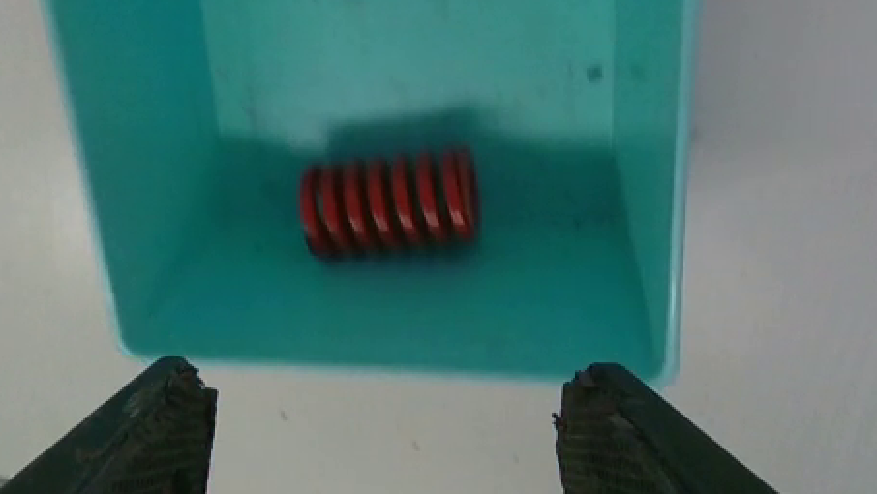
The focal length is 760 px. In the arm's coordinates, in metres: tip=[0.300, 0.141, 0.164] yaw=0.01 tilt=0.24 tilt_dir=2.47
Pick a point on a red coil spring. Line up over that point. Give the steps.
Red coil spring: at (376, 206)
Spot straight below the gripper: (464, 99)
Offset right in the image ≈ -0.023 m
Offset up in the image ≈ -0.026 m
Image right, in the arm's axes = (cos(yaw), sin(yaw)) = (cos(0.01), sin(0.01)) = (1.000, 0.010)
Image up, in the arm's axes = (-sin(yaw), cos(yaw)) = (-0.010, 1.000)
Move = offset right × image right + offset up × image up = -0.023 × (1.000, 0.010) + (-0.026) × (-0.010, 1.000) = (-0.023, -0.026) m
Goal = tip + move = (0.300, 0.141) + (-0.023, -0.026) = (0.277, 0.115) m
Length of the move = √((-0.023)² + (-0.026)²) = 0.035 m
Already lined up (within 0.02 m)? 0.035 ≥ 0.02, so no
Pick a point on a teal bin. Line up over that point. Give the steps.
Teal bin: at (225, 70)
Spot straight below the gripper: (464, 99)
Offset right in the image ≈ -0.078 m
Offset up in the image ≈ 0.007 m
Image right, in the arm's axes = (cos(yaw), sin(yaw)) = (cos(0.01), sin(0.01)) = (1.000, 0.010)
Image up, in the arm's axes = (-sin(yaw), cos(yaw)) = (-0.010, 1.000)
Move = offset right × image right + offset up × image up = -0.078 × (1.000, 0.010) + 0.007 × (-0.010, 1.000) = (-0.078, 0.006) m
Goal = tip + move = (0.300, 0.141) + (-0.078, 0.006) = (0.222, 0.147) m
Length of the move = √((-0.078)² + 0.006²) = 0.078 m
Already lined up (within 0.02 m)? 0.078 ≥ 0.02, so no
